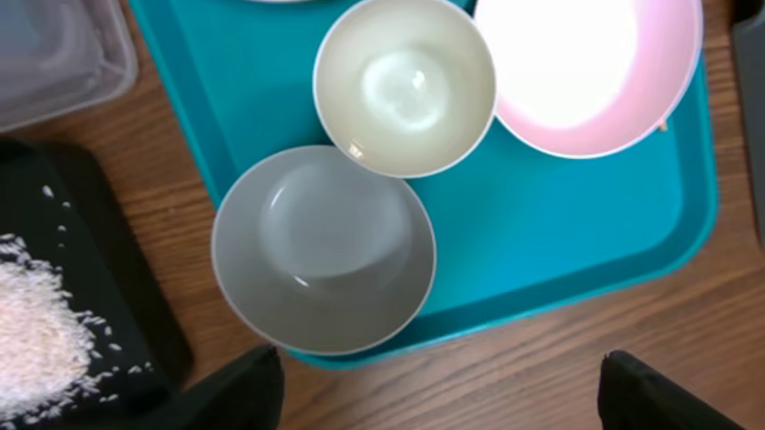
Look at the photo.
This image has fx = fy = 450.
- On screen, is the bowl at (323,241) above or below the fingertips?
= Above.
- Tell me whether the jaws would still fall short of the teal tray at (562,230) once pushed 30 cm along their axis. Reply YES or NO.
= NO.
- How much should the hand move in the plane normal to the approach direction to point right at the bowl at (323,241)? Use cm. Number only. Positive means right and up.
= (-7.5, -7.1)
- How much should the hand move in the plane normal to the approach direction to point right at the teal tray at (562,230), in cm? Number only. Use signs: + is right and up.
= (8.0, -7.2)
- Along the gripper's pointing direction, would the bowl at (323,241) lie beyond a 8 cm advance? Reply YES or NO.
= YES.
